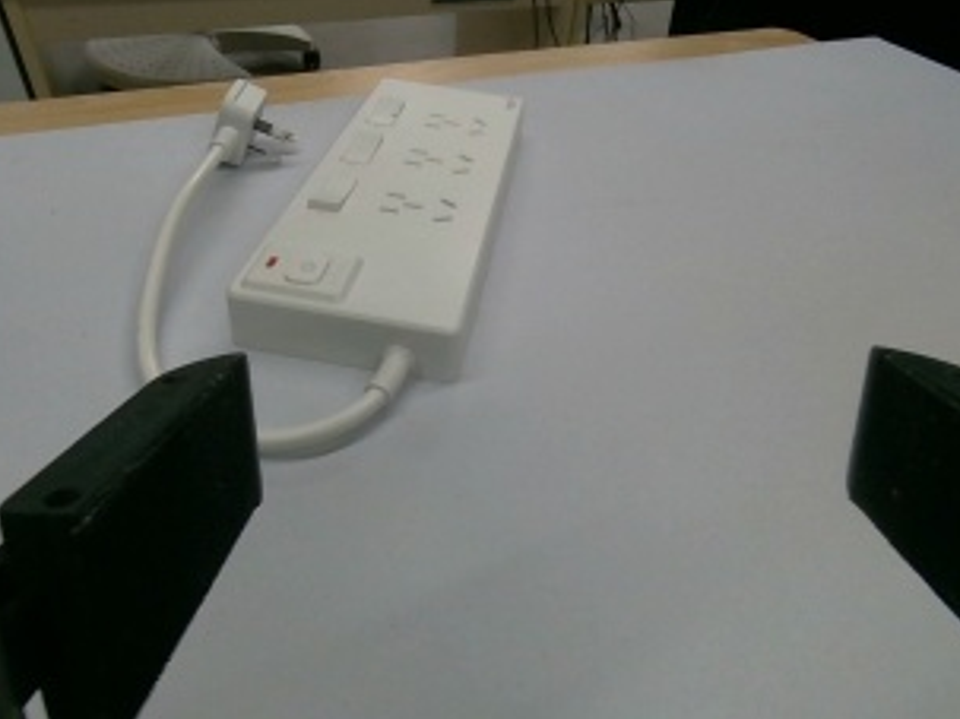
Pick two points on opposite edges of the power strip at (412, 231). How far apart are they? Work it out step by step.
Physical size ~ 8.5 cm
Edges: (294, 203), (485, 249)
Apparent size = sqrt((485 - 294)**2 + (249 - 203)**2) = 196 px
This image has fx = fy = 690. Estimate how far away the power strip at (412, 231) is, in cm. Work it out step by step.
Depth = focal length * physical size / apparent size = 690 * 8.5 / 196 = 29.9 cm
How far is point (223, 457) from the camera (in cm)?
8.7
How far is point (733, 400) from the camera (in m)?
0.262
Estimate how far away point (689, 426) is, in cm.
25.1
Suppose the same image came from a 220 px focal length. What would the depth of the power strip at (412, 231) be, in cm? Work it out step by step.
Depth = focal length * physical size / apparent size = 220 * 8.5 / 196 = 9.5 cm
